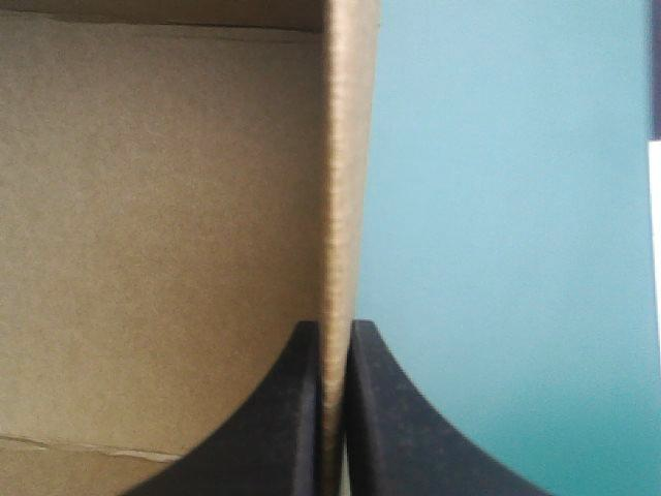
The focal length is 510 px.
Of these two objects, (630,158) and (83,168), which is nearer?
(83,168)

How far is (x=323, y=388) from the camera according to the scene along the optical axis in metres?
0.098

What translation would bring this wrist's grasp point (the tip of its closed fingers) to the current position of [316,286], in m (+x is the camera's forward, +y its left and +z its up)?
(0.070, 0.006, 0.009)

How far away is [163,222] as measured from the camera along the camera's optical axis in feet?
0.627

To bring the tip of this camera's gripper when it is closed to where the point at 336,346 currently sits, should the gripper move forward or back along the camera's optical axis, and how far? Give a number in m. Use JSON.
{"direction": "back", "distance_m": 0.024}

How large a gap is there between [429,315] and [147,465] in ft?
0.594

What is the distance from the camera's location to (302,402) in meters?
0.083

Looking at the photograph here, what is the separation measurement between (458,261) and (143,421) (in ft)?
0.661

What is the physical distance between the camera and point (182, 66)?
18.1 cm

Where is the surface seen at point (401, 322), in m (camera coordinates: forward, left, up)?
(0.315, -0.044, -0.061)

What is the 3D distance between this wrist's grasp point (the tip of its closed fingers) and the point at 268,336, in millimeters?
79

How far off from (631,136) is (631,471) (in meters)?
0.215

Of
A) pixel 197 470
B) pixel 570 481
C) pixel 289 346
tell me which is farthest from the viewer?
pixel 570 481

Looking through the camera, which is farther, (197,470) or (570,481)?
(570,481)

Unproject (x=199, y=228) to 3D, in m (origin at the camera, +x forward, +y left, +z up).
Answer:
(0.190, 0.048, -0.002)

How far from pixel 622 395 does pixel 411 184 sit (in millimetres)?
191

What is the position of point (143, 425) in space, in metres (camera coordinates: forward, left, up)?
(0.204, 0.074, -0.080)

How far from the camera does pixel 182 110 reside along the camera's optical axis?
0.183 metres

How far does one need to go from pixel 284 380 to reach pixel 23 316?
15.8 cm

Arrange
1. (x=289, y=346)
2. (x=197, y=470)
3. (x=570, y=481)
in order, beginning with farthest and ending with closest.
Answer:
(x=570, y=481) → (x=289, y=346) → (x=197, y=470)

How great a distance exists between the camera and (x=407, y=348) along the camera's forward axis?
12.39 inches

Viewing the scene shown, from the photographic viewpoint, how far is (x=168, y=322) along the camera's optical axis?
0.649 ft

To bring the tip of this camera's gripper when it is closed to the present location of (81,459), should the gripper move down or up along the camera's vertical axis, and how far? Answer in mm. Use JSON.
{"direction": "down", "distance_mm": 58}

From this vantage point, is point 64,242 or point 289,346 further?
point 64,242

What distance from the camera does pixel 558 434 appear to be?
323 mm

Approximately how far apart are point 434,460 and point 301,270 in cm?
12.7

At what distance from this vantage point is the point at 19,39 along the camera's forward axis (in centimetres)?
18.3
